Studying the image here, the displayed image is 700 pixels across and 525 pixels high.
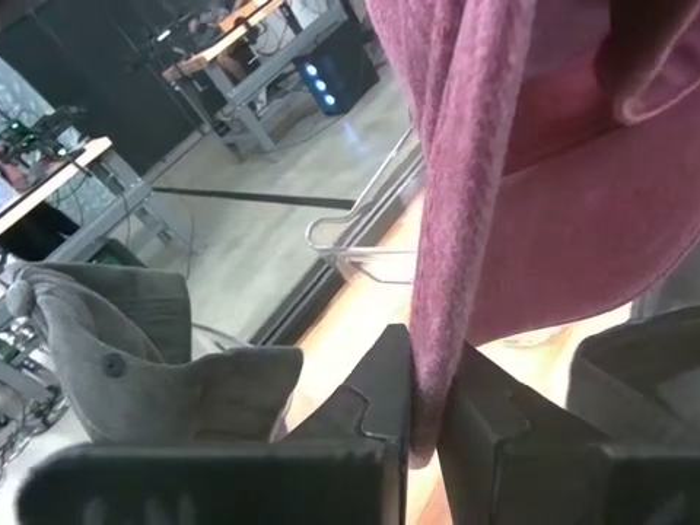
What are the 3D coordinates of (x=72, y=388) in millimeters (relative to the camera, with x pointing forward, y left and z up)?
(180, 103, -47)

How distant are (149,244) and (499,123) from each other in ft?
11.67

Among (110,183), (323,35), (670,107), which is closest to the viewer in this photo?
(670,107)

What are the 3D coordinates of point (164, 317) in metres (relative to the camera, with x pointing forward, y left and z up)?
(0.301, 0.115, -0.034)

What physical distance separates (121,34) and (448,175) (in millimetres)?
4464

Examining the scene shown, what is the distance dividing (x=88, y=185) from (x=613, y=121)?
3198 mm

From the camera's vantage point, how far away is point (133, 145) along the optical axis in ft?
13.38

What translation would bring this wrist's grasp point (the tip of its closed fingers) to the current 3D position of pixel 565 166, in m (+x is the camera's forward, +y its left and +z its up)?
(0.028, -0.047, 0.048)

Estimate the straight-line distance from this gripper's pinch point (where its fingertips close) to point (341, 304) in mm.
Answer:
334

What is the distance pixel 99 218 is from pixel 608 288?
3030mm

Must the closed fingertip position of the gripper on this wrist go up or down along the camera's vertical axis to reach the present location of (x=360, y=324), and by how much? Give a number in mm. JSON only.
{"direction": "down", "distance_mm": 33}

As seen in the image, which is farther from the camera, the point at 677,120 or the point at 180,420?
the point at 180,420

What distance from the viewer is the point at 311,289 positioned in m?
0.45

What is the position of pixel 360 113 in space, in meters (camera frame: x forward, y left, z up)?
(3.325, -0.082, 1.047)

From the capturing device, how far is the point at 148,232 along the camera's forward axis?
333.3cm

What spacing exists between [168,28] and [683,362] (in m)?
3.80

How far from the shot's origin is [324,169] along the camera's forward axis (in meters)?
2.94

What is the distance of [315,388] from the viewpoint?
1.245 feet

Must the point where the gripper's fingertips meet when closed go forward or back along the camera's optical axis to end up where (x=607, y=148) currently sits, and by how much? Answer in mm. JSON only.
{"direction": "forward", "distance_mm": 27}

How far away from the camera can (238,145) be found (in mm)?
3874

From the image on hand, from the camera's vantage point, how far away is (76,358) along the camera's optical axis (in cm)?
17.9

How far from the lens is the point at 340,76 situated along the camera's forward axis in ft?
11.03

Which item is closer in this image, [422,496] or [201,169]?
[422,496]

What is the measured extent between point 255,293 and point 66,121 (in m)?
1.83

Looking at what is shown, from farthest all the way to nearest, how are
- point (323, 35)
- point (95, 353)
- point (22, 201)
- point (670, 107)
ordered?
1. point (323, 35)
2. point (22, 201)
3. point (95, 353)
4. point (670, 107)

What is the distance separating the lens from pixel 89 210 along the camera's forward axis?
2890 millimetres

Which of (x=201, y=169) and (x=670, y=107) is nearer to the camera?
(x=670, y=107)
